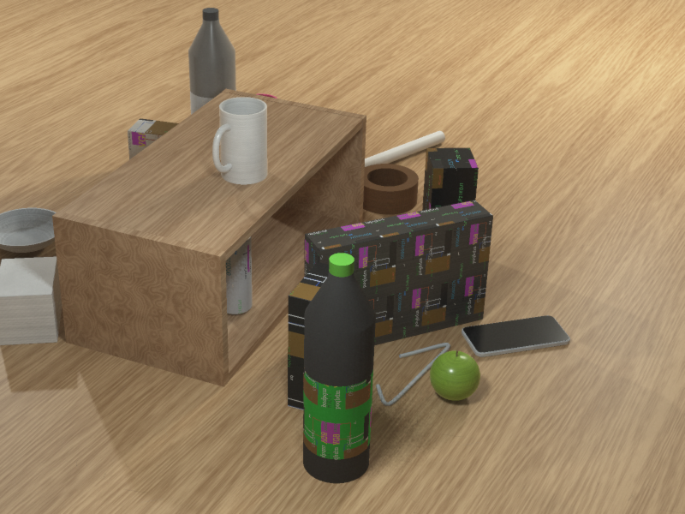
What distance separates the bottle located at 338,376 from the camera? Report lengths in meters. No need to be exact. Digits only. 1.5
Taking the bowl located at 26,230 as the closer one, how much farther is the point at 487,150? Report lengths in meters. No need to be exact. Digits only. 0.3
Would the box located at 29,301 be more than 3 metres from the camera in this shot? No
